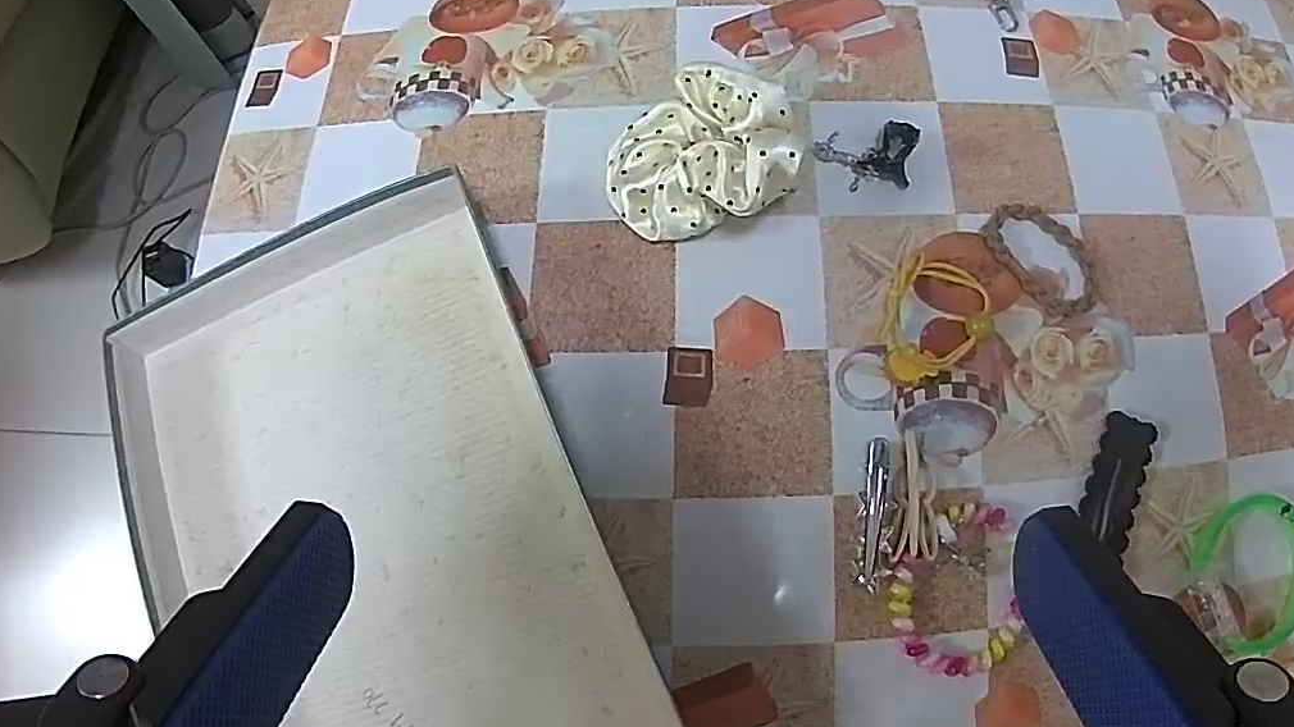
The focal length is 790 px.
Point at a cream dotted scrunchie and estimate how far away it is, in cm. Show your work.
Location: (709, 155)
Endpoints: (640, 234), (774, 84)
Apparent span = √((774 − 640)² + (234 − 84)²) = 201 px
True span ≈ 9.3 cm
Depth = focal length × true span ÷ apparent span = 790 × 9.3 ÷ 201 = 36.6 cm
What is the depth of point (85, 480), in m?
0.906
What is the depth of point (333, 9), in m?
0.434
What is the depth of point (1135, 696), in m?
0.070
